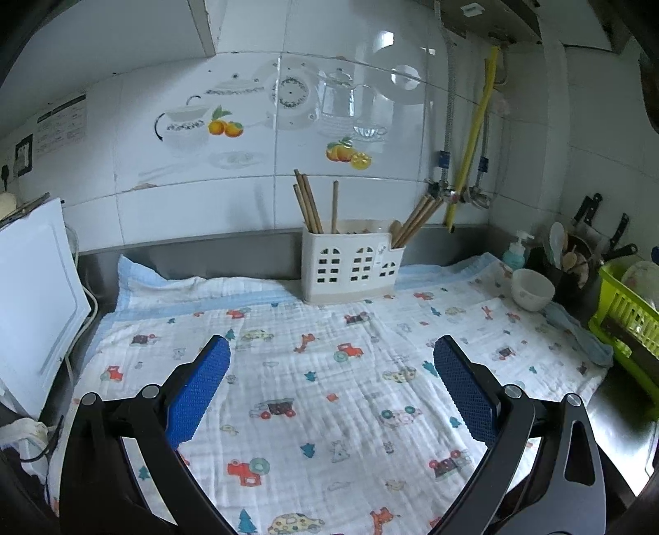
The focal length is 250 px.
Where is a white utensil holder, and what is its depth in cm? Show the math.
Location: (344, 268)
Edge pixels: (351, 220), (354, 300)
Size in pixels = √((354 - 351)² + (300 - 220)²) = 80 px
Physical size ≈ 15.4 cm
Depth = focal length × physical size / size in pixels = 250 × 15.4 / 80 = 48.1 cm
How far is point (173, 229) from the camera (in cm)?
42.1
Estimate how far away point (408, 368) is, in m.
0.334
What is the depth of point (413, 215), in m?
0.385
